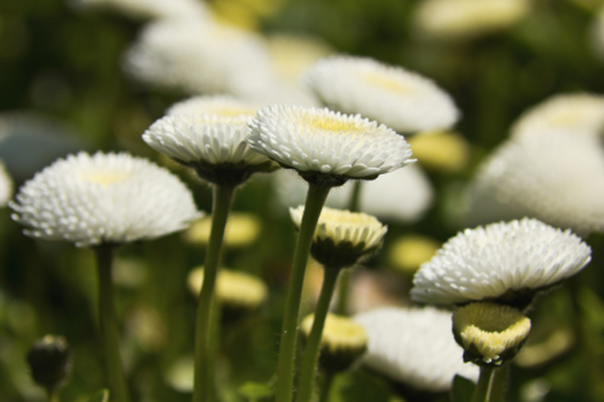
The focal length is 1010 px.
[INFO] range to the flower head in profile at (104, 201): 24 cm
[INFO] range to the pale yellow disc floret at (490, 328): 21 cm
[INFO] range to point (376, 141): 21 cm
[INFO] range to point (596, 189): 31 cm
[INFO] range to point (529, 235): 23 cm
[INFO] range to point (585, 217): 31 cm
